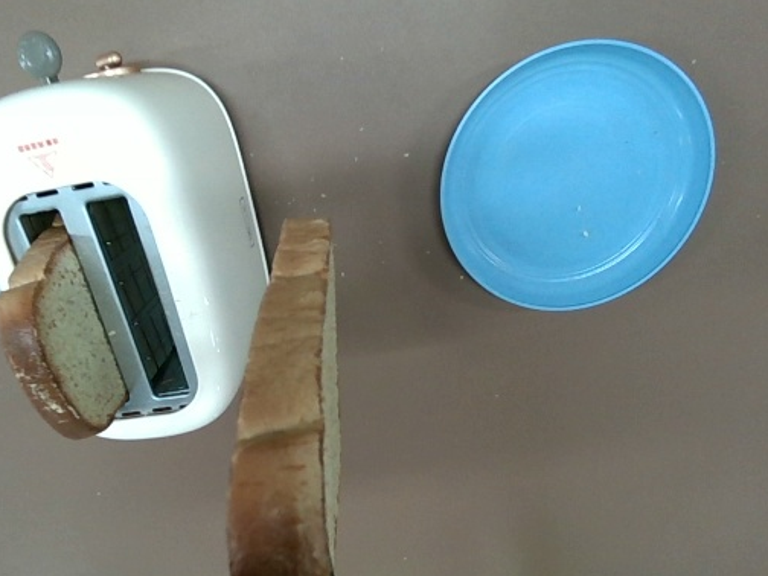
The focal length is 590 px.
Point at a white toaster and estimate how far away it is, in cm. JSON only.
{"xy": [128, 153], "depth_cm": 31.4}
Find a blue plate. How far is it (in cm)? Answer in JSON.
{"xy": [582, 157], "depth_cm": 44.2}
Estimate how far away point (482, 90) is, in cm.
43.3
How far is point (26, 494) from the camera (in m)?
0.640
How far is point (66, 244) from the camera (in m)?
0.338
